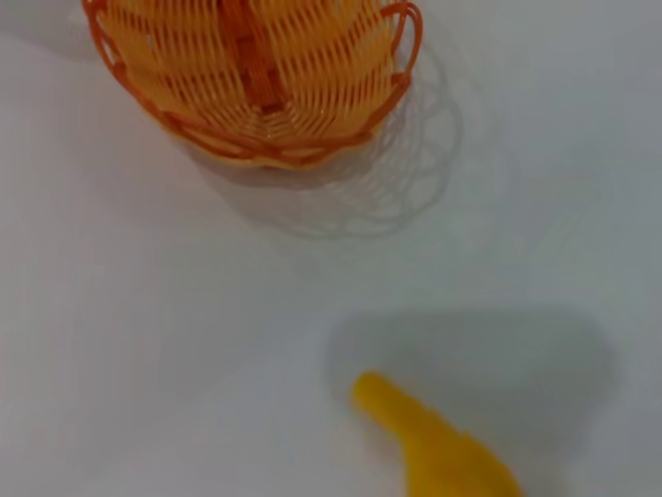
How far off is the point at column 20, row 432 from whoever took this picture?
Approximately 208 mm.

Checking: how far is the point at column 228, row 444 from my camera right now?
Approximately 209 mm.

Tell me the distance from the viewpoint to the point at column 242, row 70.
Approximately 273 mm.

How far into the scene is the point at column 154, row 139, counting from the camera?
Approximately 262 mm.

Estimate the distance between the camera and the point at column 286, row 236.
Approximately 245 mm.

